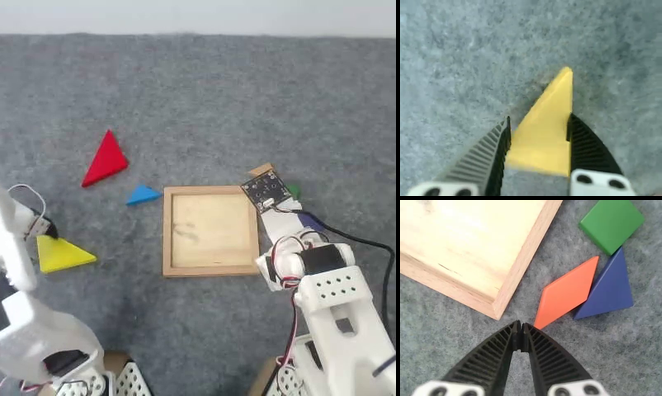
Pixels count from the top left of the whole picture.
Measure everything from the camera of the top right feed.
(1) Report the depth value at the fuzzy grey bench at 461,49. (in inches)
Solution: Roughly 3.6 inches.
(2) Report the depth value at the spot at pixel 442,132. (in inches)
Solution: Roughly 5.0 inches.
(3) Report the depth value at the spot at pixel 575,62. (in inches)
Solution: Roughly 3.6 inches.
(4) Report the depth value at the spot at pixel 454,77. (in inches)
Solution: Roughly 4.0 inches.
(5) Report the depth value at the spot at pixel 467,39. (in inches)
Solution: Roughly 3.5 inches.
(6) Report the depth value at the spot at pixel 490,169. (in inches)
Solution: Roughly 3.1 inches.
